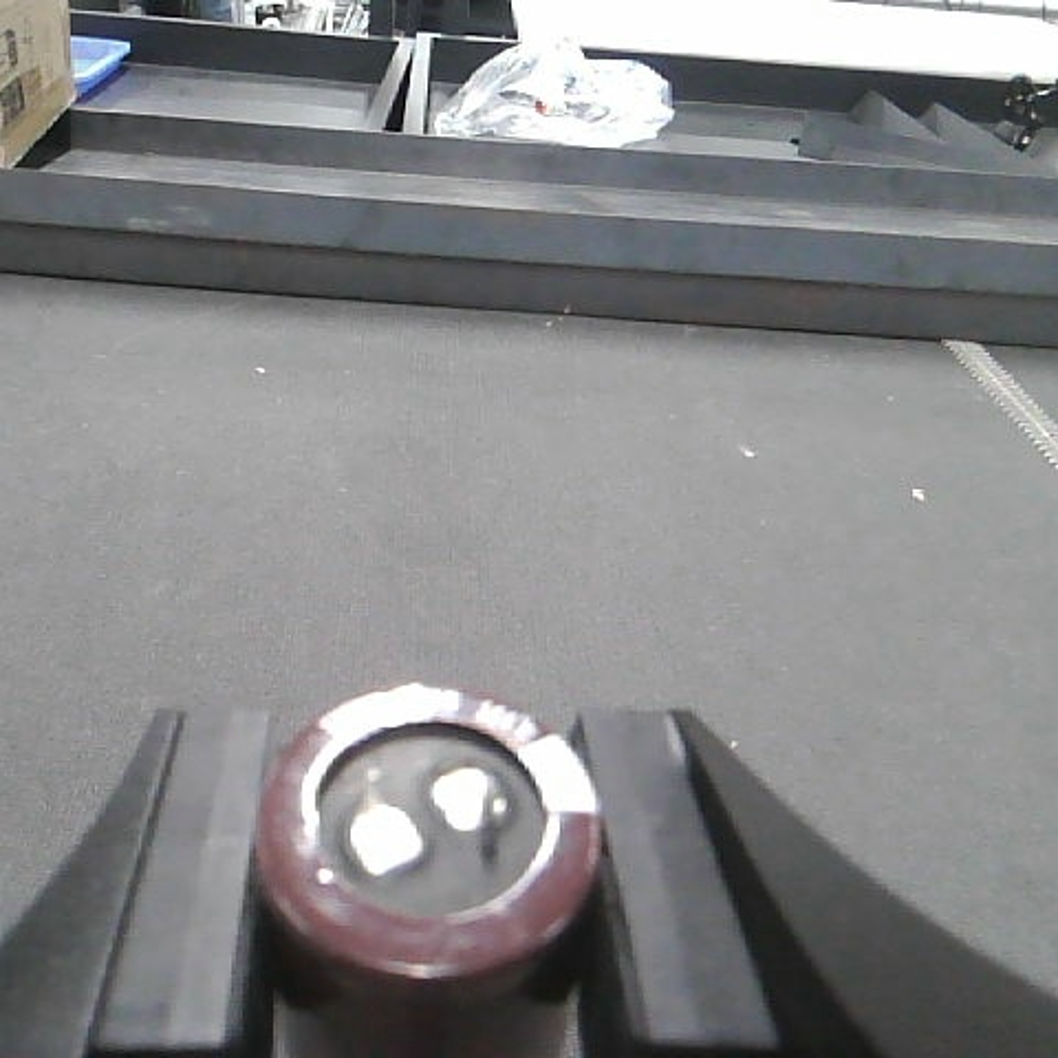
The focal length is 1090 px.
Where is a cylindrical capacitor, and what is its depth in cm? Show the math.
Pixel: (430, 821)
Edge pixels: (258, 871), (594, 871)
Size in pixels = 594 - 258 = 336 px
Real size ≈ 2.7 cm
Depth = focal length × real size / size in pixels = 1090 × 2.7 / 336 = 8.8 cm
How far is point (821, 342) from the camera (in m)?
0.78
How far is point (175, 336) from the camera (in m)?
0.72
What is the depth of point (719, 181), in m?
0.98
